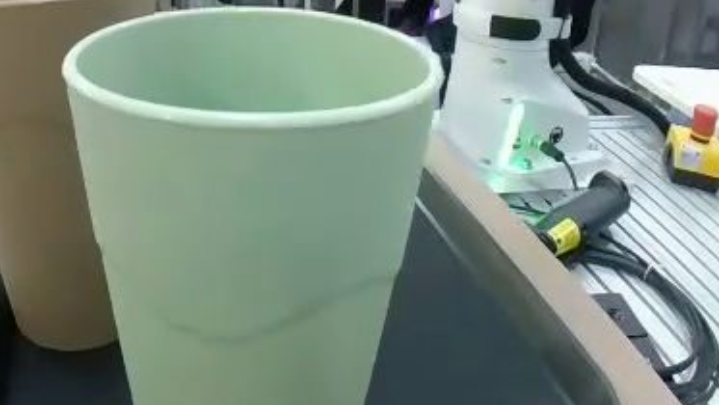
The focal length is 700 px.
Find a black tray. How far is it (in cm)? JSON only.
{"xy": [482, 373], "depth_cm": 29.0}
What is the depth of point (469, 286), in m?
0.346
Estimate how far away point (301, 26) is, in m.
0.184
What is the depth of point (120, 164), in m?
0.132
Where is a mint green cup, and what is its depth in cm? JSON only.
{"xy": [251, 137], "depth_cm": 12.0}
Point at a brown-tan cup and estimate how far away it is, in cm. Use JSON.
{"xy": [12, 22], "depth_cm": 20.6}
